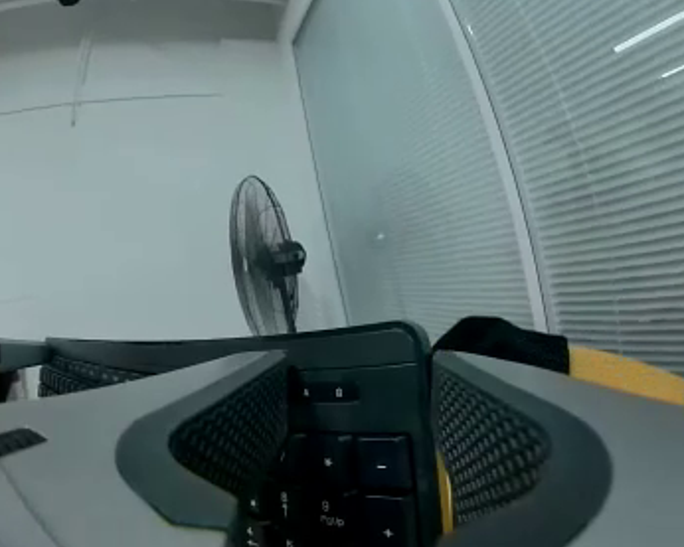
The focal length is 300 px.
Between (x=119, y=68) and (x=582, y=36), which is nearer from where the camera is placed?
(x=582, y=36)

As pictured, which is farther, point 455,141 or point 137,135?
point 137,135

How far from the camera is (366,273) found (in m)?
1.286

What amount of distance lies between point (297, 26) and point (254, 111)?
0.541 meters

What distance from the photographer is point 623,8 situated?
0.823ft

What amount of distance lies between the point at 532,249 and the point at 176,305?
1432mm

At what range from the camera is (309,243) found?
5.197 feet

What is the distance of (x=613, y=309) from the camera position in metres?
0.476

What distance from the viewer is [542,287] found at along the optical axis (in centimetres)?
61.2

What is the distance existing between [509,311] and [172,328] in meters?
1.371

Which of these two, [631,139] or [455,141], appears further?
[455,141]

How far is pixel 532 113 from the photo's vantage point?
19.64 inches

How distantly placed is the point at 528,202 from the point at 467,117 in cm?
27.2

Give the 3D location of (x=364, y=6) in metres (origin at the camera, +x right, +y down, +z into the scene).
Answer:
(0.066, -0.979, 0.824)

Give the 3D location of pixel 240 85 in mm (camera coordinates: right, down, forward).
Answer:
(-612, -1038, 1450)

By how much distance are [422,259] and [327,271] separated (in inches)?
27.61

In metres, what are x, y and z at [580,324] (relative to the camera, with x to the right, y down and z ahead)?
(0.509, 0.138, 0.551)

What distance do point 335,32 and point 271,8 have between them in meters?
0.971

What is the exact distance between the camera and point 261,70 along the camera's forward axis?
1.495 m

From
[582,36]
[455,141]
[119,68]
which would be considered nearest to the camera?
[582,36]

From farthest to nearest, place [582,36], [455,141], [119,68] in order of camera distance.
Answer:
[119,68]
[455,141]
[582,36]

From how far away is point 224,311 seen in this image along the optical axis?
1.441m

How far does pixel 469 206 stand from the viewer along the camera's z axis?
0.735 meters
